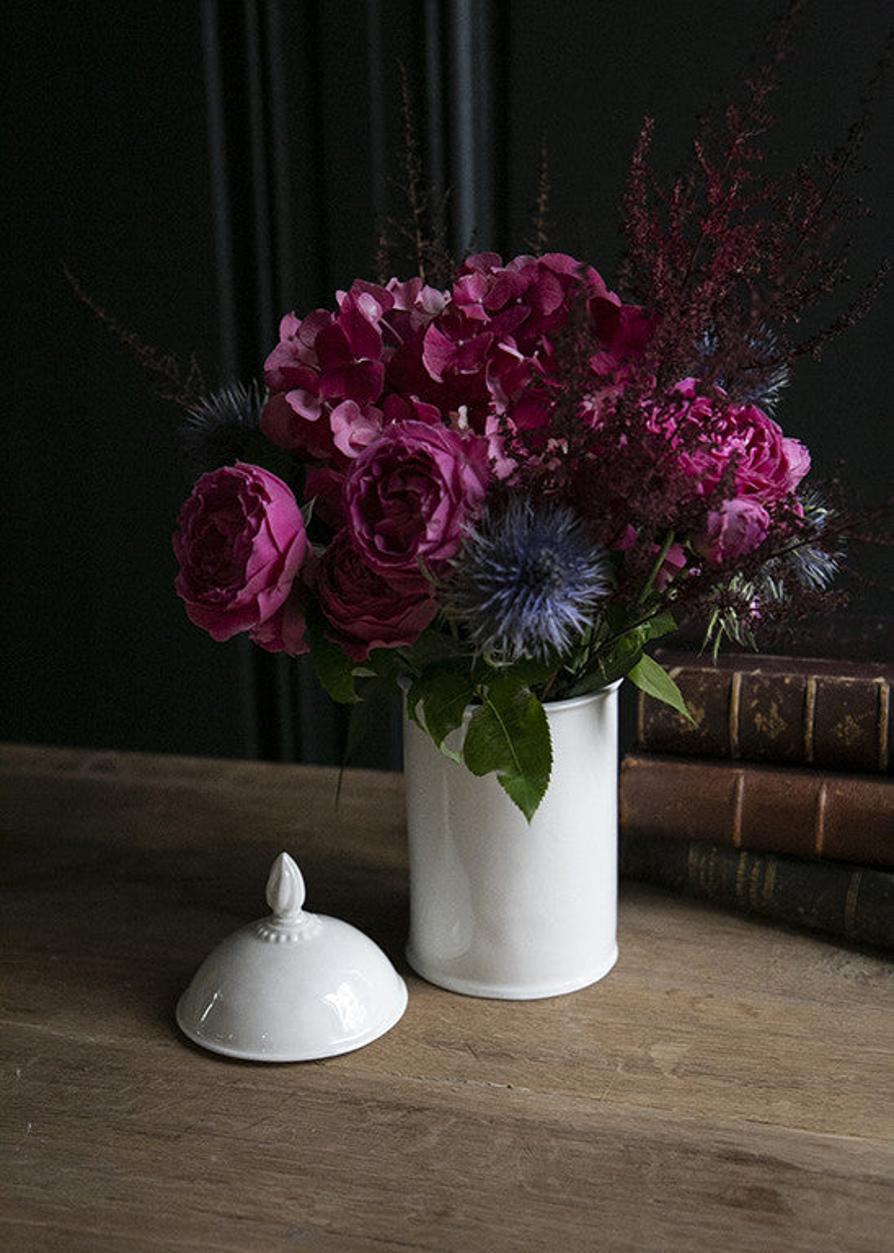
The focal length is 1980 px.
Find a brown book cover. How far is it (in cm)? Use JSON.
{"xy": [775, 712], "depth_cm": 106.2}
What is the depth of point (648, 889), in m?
1.108
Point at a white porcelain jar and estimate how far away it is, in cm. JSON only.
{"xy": [516, 867], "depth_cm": 96.6}
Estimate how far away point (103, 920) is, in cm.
108.0
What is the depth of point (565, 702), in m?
0.952
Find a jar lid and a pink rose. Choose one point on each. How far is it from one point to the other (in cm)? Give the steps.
Jar lid: at (291, 984), depth ~ 92.8 cm
Pink rose: at (237, 549), depth ~ 87.3 cm
Offset in the image plane ~ 20.3 cm
Depth offset = 92.8 - 87.3 = 5.5 cm
Straight-line distance = sqrt(offset in the image plane**2 + depth offset**2) = sqrt(20.3**2 + 5.5**2) = 21.0 cm
